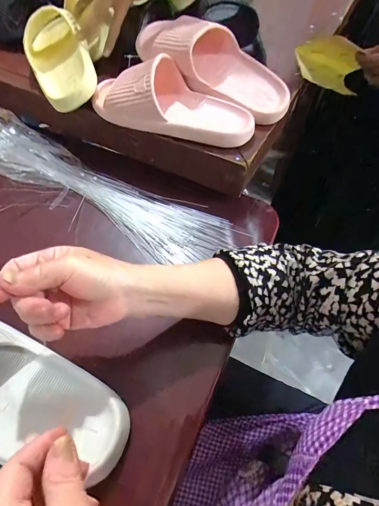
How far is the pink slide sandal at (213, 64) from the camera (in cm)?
46.7
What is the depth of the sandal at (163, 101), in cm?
45.0
